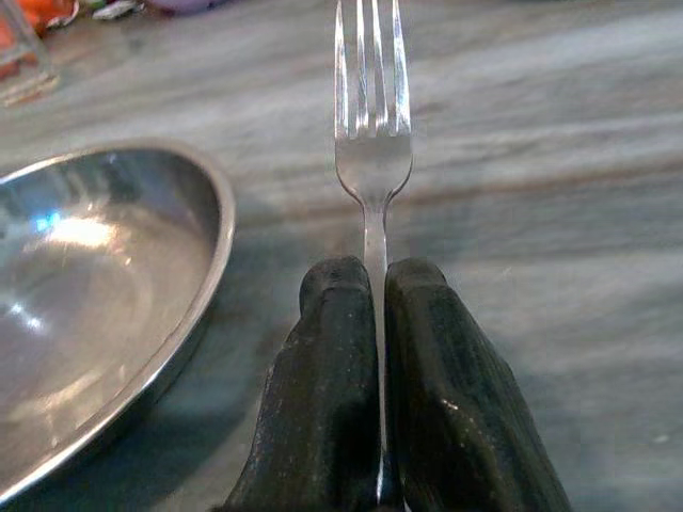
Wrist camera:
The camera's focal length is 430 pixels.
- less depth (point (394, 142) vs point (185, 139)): point (394, 142)
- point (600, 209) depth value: 139 mm
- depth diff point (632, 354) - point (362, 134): -38 mm
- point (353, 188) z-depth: 137 mm
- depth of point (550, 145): 166 mm
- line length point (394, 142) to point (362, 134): 11 mm
